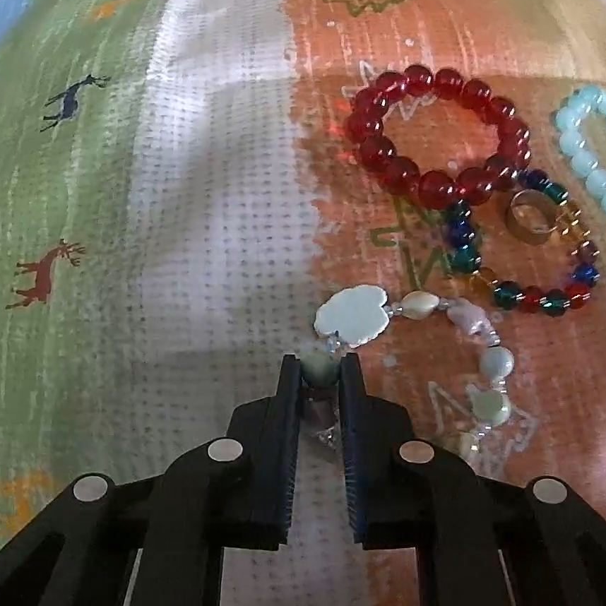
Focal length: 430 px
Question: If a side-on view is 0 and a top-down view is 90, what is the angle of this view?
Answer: 72°.

